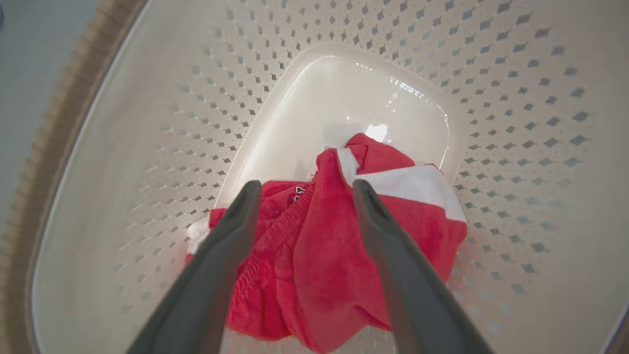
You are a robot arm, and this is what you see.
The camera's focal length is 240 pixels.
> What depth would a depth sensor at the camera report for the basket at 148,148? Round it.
6 in.
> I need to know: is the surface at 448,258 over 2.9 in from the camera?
Yes.
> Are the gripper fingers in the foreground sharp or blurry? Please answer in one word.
Blurry
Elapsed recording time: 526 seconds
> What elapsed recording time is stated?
526 seconds
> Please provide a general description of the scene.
The photo looks down into a pale, perforated basket with a crumpled red and white piece of fabric lying at the bottom. Two dark, blurred gripper fingers extend into view from the lower edge. A bluish-grey area is visible outside the basket at the upper left.
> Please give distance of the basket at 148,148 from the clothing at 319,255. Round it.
5 in.
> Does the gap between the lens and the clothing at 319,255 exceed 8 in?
No.
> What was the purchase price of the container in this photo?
The photo cannot show that.
